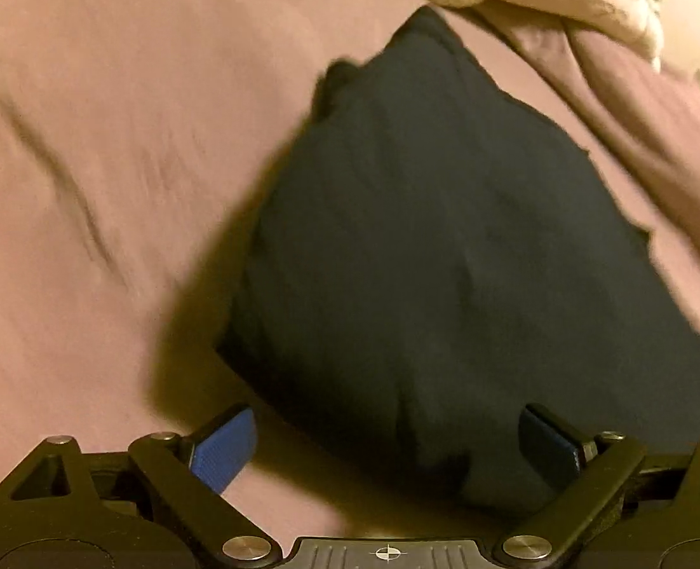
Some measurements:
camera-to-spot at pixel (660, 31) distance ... 66.7 cm.
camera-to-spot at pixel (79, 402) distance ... 14.8 cm.
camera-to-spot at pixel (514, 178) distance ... 25.6 cm.
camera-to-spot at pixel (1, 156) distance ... 16.0 cm.
